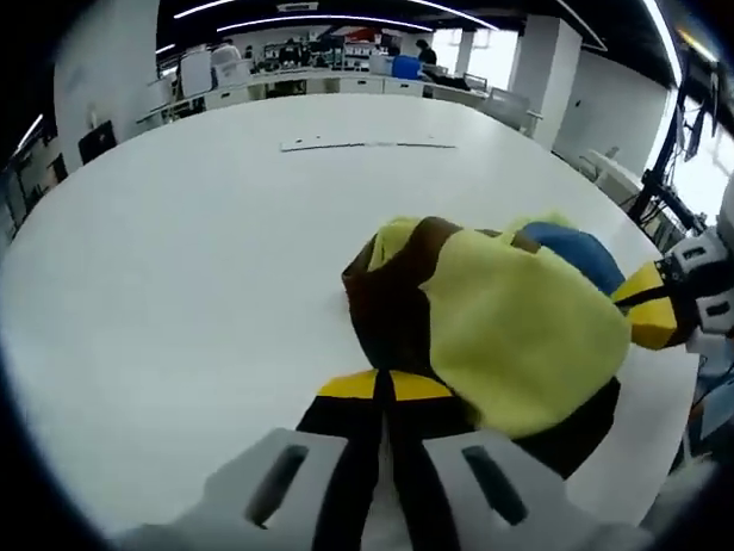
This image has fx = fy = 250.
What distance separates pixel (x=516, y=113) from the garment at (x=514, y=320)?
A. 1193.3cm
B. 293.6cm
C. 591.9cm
B.
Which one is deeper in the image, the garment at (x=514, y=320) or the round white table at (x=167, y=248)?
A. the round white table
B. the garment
A.
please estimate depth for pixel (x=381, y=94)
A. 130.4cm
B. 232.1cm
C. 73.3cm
C.
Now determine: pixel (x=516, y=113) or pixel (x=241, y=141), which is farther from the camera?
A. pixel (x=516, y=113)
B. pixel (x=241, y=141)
A.
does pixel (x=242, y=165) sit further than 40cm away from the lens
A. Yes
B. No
B.
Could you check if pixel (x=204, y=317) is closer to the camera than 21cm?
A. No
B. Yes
B.
